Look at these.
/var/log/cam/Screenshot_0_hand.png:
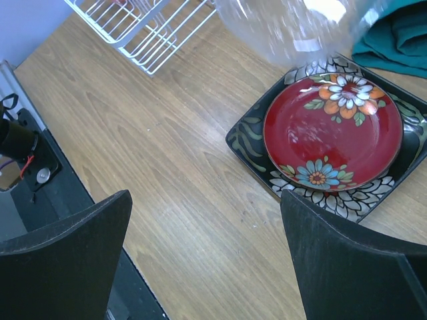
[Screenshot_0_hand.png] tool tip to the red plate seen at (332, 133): 0.239 metres.
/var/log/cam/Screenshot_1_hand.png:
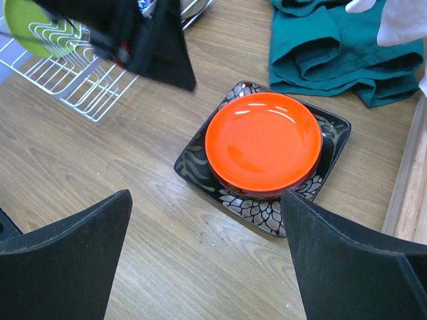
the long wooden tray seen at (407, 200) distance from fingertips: 0.247 metres.
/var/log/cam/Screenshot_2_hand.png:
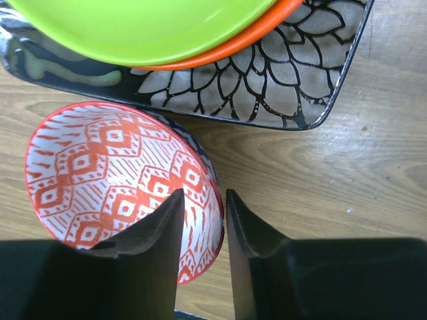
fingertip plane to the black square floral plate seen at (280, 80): 0.034 metres.
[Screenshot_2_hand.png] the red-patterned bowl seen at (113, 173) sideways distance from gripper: 0.066 metres left.
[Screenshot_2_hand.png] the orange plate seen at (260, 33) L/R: Right.
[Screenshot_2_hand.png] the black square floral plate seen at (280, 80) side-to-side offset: 0.039 metres right.
